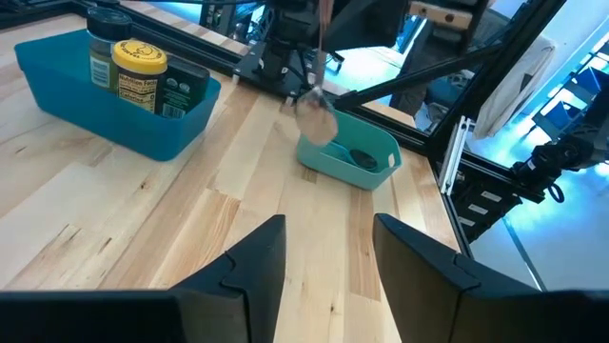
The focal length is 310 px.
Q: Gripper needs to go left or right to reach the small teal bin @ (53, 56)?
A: Hmm, left.
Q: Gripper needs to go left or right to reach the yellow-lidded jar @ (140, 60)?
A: Hmm, left.
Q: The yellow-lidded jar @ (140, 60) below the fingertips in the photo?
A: No.
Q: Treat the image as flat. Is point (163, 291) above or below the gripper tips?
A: In the image, point (163, 291) is below the gripper tips.
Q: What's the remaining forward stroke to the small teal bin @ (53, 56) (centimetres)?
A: Looks like 28.0 cm.
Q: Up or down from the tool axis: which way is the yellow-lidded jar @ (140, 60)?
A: Shift up.
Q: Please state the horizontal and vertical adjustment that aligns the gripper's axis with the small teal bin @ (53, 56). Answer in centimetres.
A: Move the gripper 30.3 cm left and 6.3 cm up.
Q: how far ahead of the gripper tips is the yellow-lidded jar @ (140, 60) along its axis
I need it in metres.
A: Close to 0.223 m.
